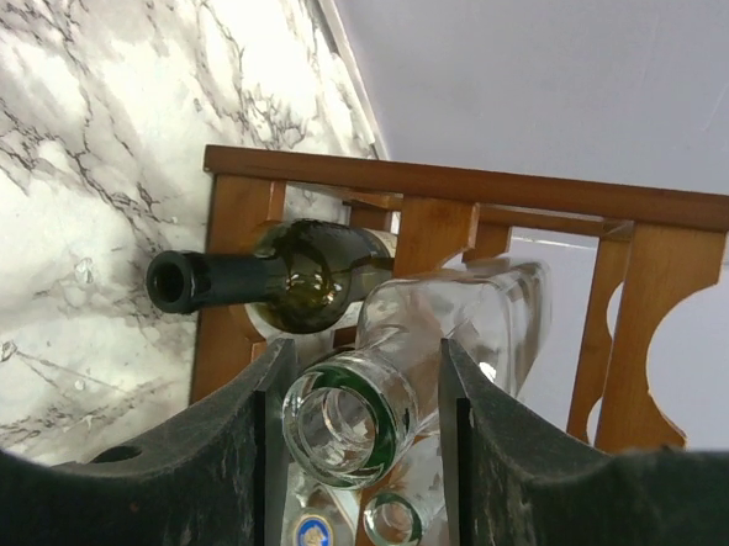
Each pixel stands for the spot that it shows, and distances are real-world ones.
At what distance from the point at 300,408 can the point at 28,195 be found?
0.502 feet

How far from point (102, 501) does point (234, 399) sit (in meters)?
0.052

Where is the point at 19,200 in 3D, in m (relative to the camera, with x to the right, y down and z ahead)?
(-0.130, -0.027, 0.206)

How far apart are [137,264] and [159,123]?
7.0cm

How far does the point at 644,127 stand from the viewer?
1.471 feet

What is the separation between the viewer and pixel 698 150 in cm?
45.2

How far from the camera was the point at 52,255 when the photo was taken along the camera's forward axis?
0.222 meters

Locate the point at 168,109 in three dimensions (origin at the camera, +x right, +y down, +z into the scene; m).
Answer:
(-0.097, -0.082, 0.271)

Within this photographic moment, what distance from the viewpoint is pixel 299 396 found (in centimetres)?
12.7

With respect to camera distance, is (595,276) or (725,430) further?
(725,430)

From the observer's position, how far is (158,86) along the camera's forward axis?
0.262 meters

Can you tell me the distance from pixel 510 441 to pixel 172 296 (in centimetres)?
20.9

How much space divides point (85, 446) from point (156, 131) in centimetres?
15.3

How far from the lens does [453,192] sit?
0.841ft

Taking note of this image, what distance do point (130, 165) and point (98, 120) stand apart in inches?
1.01

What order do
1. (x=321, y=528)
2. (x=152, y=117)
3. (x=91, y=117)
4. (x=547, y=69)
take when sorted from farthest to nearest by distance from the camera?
(x=547, y=69) > (x=321, y=528) > (x=152, y=117) > (x=91, y=117)

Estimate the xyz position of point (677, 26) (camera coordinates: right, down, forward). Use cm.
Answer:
(21.0, -16.6, 35.0)

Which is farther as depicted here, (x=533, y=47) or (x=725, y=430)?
(x=725, y=430)

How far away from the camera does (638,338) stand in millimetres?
235

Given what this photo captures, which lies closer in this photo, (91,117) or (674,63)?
(91,117)

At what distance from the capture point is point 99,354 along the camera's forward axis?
25.3 cm

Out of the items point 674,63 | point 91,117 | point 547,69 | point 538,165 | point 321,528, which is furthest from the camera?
point 538,165

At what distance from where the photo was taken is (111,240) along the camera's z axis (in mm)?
250
